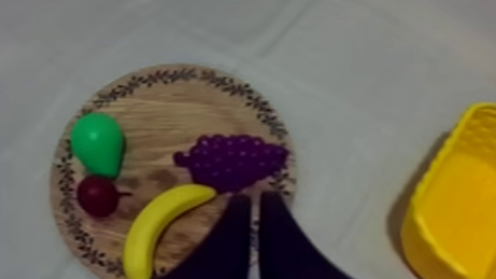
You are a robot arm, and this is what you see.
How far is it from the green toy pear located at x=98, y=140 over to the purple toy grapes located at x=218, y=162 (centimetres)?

14.4 centimeters

